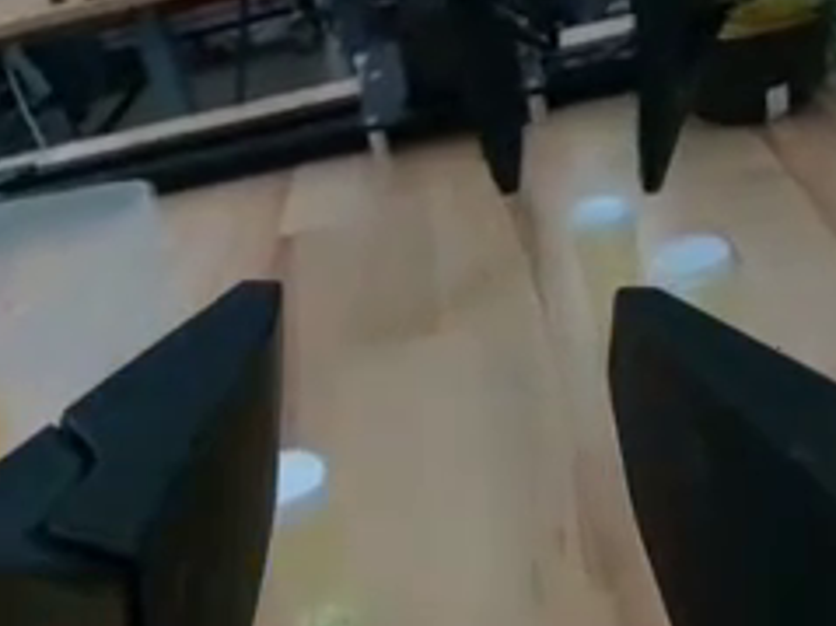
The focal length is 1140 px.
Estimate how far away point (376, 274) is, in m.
0.587
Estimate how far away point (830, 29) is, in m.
0.646
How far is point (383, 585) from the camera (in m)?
0.366
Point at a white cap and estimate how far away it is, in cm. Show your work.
Position in the image: (694, 260)
Opposite edges: (648, 264), (736, 264)
Span in the image = 736 - 648 = 88 px
Actual span ≈ 2.9 cm
Depth = focal length * actual span / span in the image = 1140 * 2.9 / 88 = 37.6 cm
